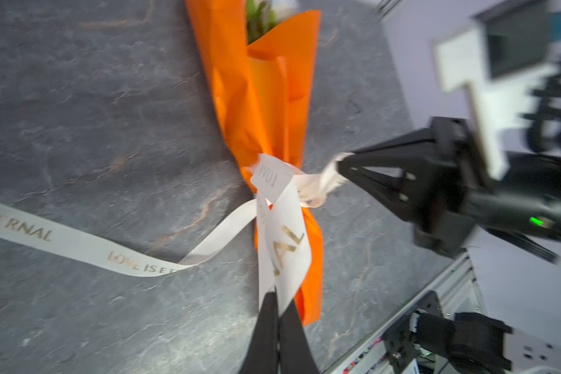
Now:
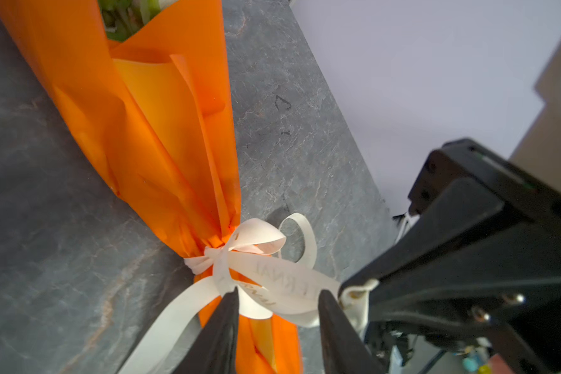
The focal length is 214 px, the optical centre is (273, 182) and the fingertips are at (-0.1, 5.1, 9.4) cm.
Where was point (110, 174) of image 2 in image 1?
[225, 126]
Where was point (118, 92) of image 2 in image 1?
[246, 75]
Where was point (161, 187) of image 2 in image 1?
[254, 140]
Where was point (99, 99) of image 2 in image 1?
[234, 78]
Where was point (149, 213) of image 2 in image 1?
[241, 158]
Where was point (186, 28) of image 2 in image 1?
[290, 38]
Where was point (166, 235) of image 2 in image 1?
[247, 175]
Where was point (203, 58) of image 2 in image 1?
[298, 60]
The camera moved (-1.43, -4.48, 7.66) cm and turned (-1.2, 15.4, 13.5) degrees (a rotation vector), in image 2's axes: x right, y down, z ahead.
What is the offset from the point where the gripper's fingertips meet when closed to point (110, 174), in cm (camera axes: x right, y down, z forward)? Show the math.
In image 1: (225, 126)
Lens distortion: small, but non-square pixels can throw off triangulation
Estimated depth ≈ 18.1 cm
Right of the camera = (x − centre x) × depth / focal length = (110 − 273) × 18.1 / 214 = -13.8 cm
Down from the camera = (y − centre y) × depth / focal length = (174 − 182) × 18.1 / 214 = -0.7 cm
Offset = (right, down, depth) − fingertips = (-13.8, -0.7, 18.1) − (-0.1, 5.1, 9.4) = (-13.7, -5.8, 8.7) cm
Between the fingers? no
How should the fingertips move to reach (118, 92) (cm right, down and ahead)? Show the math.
In image 1: (246, 75)
Lens distortion: small, but non-square pixels can throw off triangulation
Estimated depth ≈ 14.5 cm
Right of the camera ≈ -10.6 cm
Down from the camera ≈ -5.7 cm
Offset = (right, down, depth) − fingertips = (-10.6, -5.7, 14.5) − (-0.1, 5.1, 9.4) = (-10.5, -10.8, 5.1) cm
Between the fingers? no
